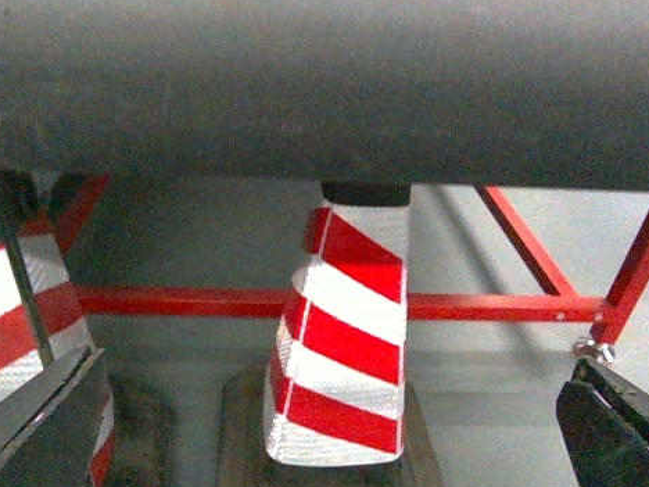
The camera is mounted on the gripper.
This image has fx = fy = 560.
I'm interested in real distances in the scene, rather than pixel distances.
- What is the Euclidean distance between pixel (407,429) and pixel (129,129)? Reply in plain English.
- The 3D distance between pixel (407,429) and pixel (129,129) comes to 84.2 cm.
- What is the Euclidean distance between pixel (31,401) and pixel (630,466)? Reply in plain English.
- The 3D distance between pixel (31,401) and pixel (630,466) comes to 9.1 cm.
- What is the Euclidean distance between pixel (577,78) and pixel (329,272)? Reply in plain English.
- The 3D distance between pixel (577,78) and pixel (329,272) comes to 46.6 cm.
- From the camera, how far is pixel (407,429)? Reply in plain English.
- Pixel (407,429) has a depth from the camera of 96.7 cm.
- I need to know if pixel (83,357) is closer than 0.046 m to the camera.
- No
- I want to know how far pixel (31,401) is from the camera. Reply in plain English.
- The range from the camera to pixel (31,401) is 8.3 cm.
